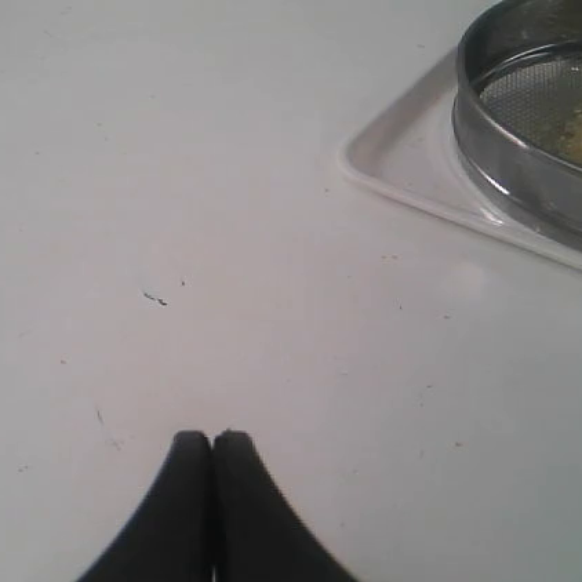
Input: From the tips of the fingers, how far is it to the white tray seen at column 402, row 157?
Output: 314 mm
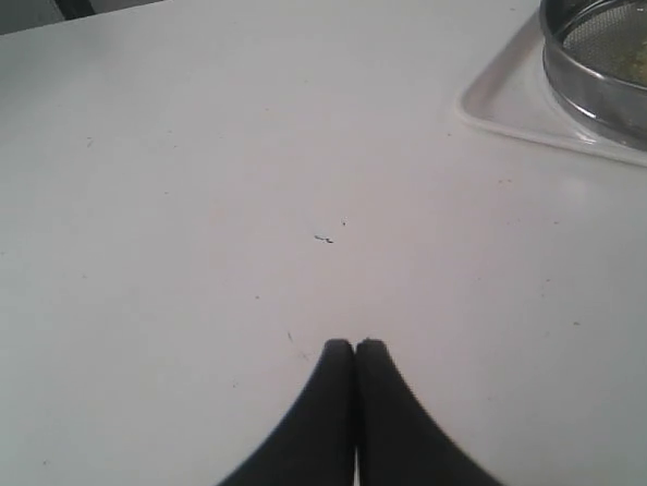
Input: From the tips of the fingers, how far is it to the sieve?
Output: 379 mm
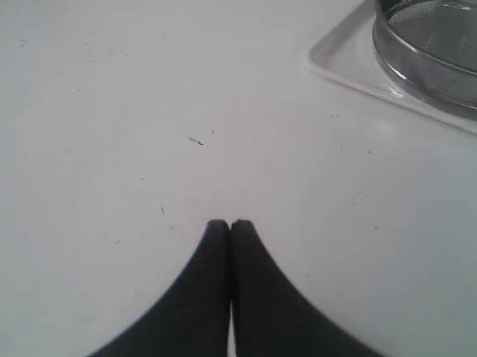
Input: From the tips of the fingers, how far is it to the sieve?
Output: 375 mm
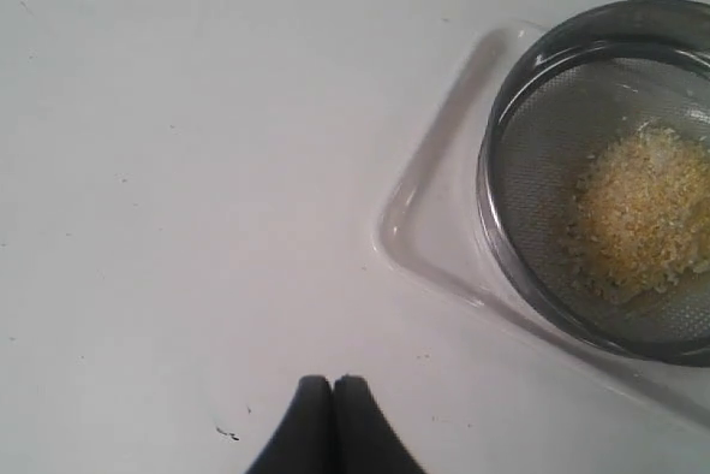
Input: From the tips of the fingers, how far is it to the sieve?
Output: 361 mm
